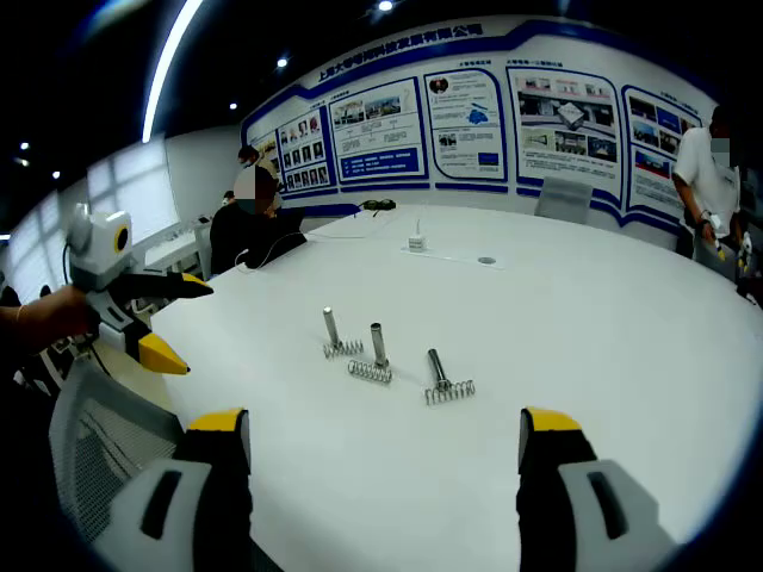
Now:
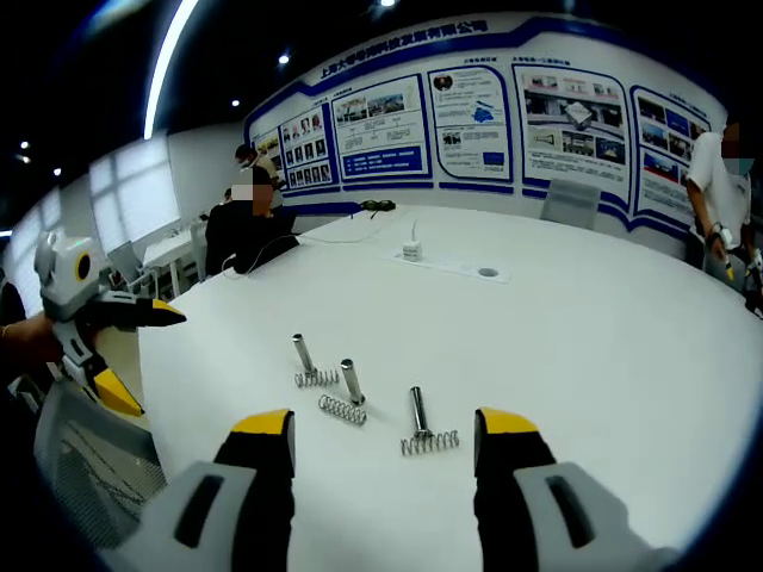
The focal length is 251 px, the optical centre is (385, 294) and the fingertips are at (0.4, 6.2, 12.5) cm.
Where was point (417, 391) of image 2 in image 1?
[434, 353]
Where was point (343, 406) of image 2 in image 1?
[370, 368]
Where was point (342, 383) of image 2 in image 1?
[368, 349]
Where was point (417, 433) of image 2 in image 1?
[439, 383]
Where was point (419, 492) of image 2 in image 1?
[444, 435]
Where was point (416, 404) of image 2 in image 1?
[434, 363]
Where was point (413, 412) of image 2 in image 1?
[432, 370]
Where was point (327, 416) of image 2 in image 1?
[355, 379]
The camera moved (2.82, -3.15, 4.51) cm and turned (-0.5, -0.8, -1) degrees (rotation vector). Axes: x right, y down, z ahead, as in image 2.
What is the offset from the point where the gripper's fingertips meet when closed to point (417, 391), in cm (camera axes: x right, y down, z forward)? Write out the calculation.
Match in image 1: (434, 353)
Lens distortion: too large to triangulate
Estimated depth ≈ 24.0 cm
Right of the camera ≈ 3.2 cm
Down from the camera ≈ 9.9 cm
Offset = (right, down, depth) − fingertips = (3.2, 9.9, 24.0) − (0.4, 6.2, 12.5) = (2.8, 3.7, 11.5) cm
Would the fingertips close on that exact spot? no
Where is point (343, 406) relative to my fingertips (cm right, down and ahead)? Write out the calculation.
Match in image 1: (370, 368)
Lens distortion: too large to triangulate
Estimated depth ≈ 24.0 cm
Right of the camera ≈ -4.4 cm
Down from the camera ≈ 11.7 cm
Offset = (right, down, depth) − fingertips = (-4.4, 11.7, 24.0) − (0.4, 6.2, 12.5) = (-4.8, 5.5, 11.5) cm
Would the fingertips close on that exact spot? no
